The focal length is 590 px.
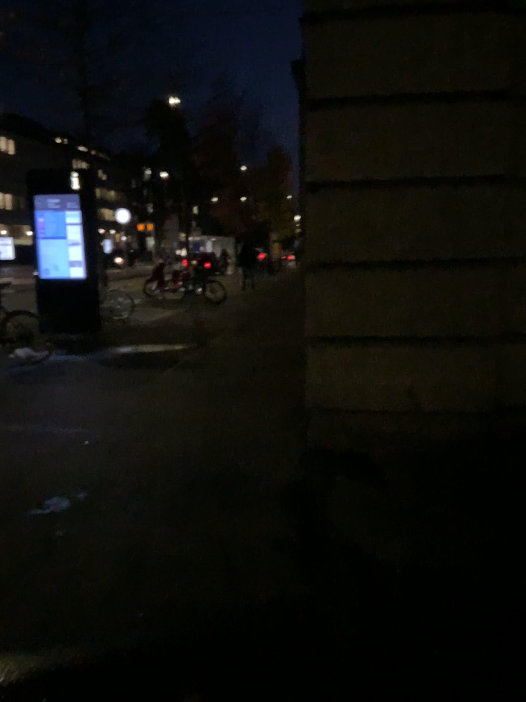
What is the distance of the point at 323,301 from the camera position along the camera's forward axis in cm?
391

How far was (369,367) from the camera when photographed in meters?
3.98

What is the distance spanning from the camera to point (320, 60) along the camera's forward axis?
3672 millimetres

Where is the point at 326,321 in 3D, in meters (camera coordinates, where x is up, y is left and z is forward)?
(0.15, -0.43, 3.94)

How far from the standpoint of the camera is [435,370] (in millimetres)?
3926

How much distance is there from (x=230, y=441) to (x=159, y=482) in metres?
0.89

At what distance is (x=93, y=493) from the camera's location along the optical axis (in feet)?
11.0

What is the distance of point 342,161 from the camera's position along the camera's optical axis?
379cm

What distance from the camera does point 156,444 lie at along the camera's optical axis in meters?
4.23

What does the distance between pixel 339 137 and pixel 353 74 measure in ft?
1.24

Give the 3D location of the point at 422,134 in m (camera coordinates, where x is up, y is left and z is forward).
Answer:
(1.30, -1.00, 3.67)

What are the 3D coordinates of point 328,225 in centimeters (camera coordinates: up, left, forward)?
(77, -44, 384)

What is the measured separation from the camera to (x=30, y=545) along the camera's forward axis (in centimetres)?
276

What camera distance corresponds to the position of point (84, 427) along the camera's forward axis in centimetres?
460
